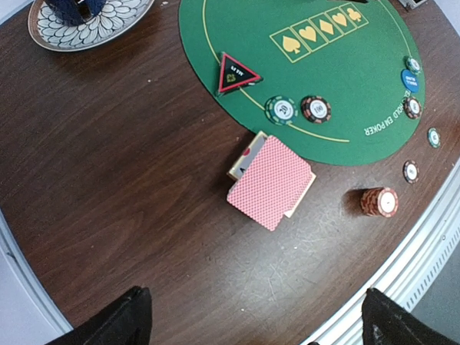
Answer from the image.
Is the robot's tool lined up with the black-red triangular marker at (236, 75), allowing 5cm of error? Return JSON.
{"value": false}
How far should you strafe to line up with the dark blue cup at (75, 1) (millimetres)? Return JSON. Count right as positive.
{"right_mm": -215}
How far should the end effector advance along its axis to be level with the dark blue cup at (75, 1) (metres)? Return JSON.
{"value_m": 0.212}
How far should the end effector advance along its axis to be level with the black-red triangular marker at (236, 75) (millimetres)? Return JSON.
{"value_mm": 281}
